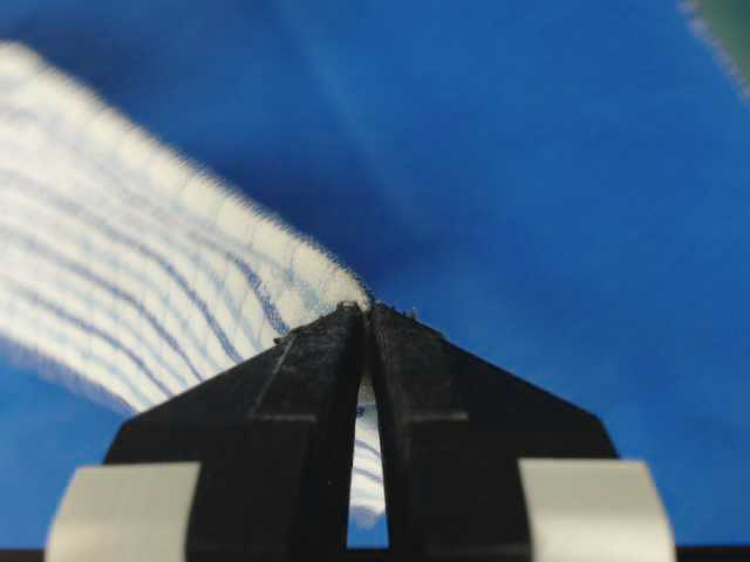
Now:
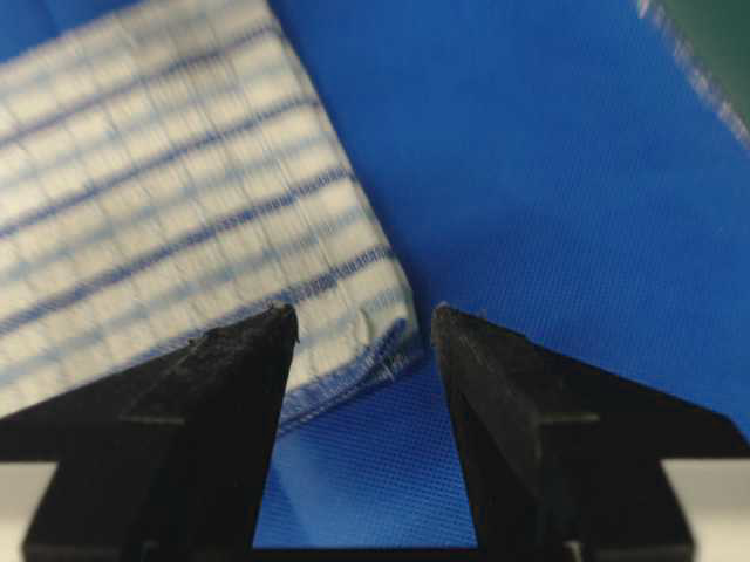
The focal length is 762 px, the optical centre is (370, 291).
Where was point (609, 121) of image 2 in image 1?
[637, 65]
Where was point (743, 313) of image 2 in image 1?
[723, 186]
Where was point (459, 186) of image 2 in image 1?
[540, 106]
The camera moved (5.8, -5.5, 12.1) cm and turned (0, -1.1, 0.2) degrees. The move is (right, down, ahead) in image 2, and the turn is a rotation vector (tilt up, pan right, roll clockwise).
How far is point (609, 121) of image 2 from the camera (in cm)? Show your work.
Same point in image 1: (637, 65)
Lens distortion: small
Corrected for the turn = (637, 65) rotated by (0, 1.1, -0.2) degrees = (653, 62)
Shift in y = 62 - 121 = -59 px
Pixels from centre = 62 - 291 = -229 px
Depth = (focal length * move down - pixels from centre * move ahead) / shift = (762 * (-5.5) - (-229) * 12.1) / (-59) = (-4191 - (-2770.9)) / (-59) = -1420.1 / (-59) = 24.1 cm
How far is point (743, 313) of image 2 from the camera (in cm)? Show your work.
Same point in image 1: (723, 186)
Lens distortion: small
Corrected for the turn = (723, 186) rotated by (0, 1.1, -0.2) degrees = (741, 184)
Shift in y = 184 - 313 = -129 px
Pixels from centre = 184 - 291 = -107 px
Depth = (focal length * move down - pixels from centre * move ahead) / shift = (762 * (-5.5) - (-107) * 12.1) / (-129) = (-4191 - (-1294.7)) / (-129) = -2896.3 / (-129) = 22.5 cm
